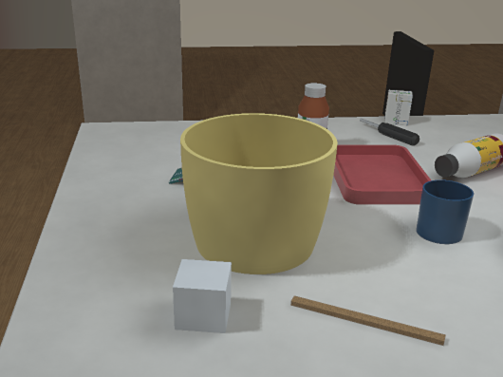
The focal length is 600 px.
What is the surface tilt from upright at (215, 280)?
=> 90°
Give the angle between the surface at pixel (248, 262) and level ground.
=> 77°
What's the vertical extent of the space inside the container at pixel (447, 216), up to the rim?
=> 5.3 centimetres
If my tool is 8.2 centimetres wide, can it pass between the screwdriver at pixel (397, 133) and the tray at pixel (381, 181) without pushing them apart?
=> No
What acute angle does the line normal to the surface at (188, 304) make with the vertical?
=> 90°
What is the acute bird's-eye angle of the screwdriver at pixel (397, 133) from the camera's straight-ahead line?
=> 38°
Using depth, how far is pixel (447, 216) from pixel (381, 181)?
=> 16.7 centimetres
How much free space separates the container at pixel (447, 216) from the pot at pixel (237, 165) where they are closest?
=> 11.4 centimetres
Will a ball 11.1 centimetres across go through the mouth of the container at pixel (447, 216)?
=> No
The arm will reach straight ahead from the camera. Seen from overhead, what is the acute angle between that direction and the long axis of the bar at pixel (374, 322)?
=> 68°
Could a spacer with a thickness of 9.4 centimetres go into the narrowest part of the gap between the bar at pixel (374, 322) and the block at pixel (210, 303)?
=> No
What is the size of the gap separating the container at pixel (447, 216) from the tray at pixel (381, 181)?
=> 4.7 centimetres
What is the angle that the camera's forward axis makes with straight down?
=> 65°
